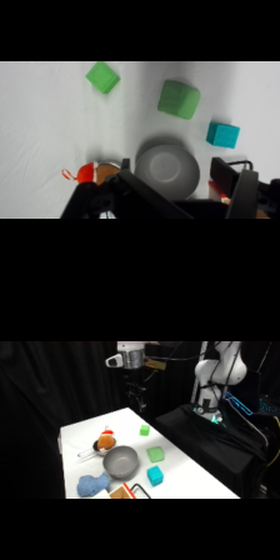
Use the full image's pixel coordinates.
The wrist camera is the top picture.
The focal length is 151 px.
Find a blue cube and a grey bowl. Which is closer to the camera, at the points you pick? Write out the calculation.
Blue cube: pixel (223, 134), depth ≈ 38.0 cm
Grey bowl: pixel (168, 170), depth ≈ 45.2 cm
Compare the depths: 38.0 < 45.2
Closer: blue cube
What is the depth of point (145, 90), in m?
0.41
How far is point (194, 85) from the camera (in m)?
0.40
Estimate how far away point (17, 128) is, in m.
0.45
